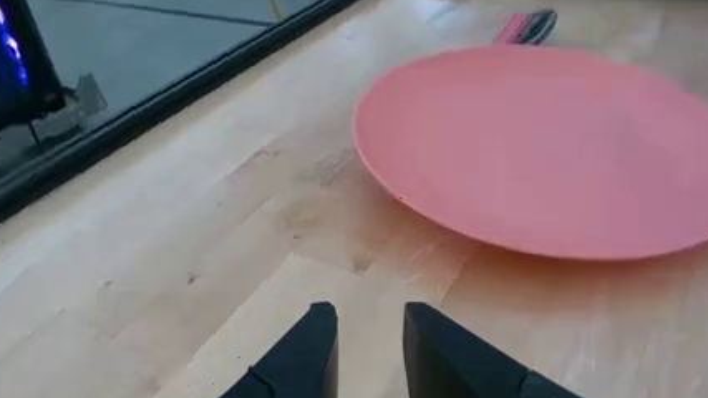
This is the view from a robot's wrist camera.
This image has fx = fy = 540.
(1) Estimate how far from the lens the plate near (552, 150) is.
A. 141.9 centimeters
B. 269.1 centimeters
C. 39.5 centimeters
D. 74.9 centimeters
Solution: C
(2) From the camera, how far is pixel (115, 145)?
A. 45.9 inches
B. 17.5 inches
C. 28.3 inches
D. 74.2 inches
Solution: B
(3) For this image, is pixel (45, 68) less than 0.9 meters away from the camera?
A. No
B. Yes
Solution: A
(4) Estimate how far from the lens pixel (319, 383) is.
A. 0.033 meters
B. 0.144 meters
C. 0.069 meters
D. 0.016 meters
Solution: C
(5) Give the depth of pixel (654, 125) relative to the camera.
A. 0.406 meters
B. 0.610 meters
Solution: A
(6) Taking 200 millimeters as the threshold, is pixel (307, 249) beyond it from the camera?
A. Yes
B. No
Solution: A
